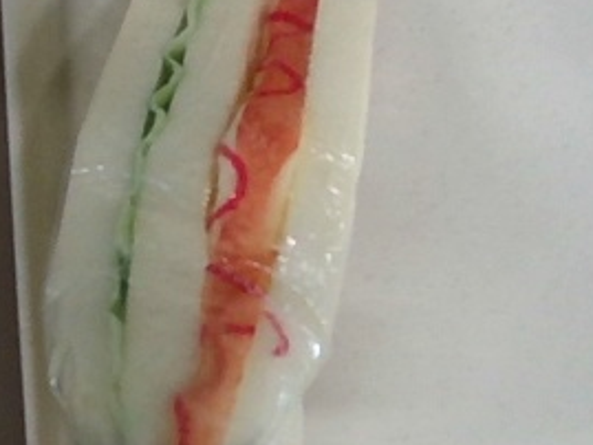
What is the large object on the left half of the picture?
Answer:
It looks like a sandwich wrapped in clear plastic.
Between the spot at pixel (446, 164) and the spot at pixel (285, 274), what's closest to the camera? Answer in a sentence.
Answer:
I'd say the spot at pixel (285, 274).
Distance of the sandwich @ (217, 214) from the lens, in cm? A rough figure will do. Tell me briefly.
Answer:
Around 13 cm.
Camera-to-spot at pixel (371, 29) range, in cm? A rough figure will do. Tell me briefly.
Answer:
16 cm.
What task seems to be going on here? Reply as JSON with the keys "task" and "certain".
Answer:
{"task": "possibly picking up or placing a wrapped food item on a pale surface", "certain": false}
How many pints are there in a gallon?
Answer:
Eight pints
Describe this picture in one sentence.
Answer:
A close-up shows a sandwich in clear plastic wrap, with green and orange-red fillings and thin red strands between white slices, lying on a pale surface.
